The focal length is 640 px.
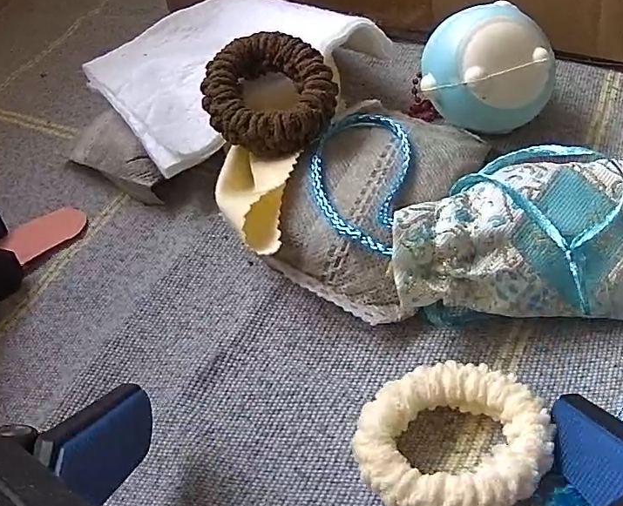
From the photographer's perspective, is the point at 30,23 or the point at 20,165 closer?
the point at 20,165

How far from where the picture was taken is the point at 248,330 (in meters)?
0.19

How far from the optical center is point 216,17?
27.3cm

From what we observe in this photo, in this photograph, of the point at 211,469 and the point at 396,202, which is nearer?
the point at 211,469

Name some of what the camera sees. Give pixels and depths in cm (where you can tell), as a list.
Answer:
- pale yellow cloth (256, 206): 17.9 cm
- folded white cloth (165, 76): 24.0 cm
- grey cloth bag (365, 206): 18.7 cm
- cream knitted ring (454, 441)
- brown ring (269, 93)
- round blue toy (487, 67): 19.6 cm

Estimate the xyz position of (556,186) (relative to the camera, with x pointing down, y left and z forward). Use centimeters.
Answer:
(-1.8, -6.5, 16.4)

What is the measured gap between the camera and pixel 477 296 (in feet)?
0.53

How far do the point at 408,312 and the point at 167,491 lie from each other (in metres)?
0.08

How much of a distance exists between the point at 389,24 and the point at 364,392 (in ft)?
0.58

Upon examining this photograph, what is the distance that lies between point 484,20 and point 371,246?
89mm

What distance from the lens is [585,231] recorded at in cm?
15.8

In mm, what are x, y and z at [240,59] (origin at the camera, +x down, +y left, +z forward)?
(-64, 24, 210)

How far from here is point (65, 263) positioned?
0.725ft

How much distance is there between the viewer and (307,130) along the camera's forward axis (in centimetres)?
19.9

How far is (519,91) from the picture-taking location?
0.20 m

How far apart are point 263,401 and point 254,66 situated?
0.11 meters

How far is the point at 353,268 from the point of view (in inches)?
7.00
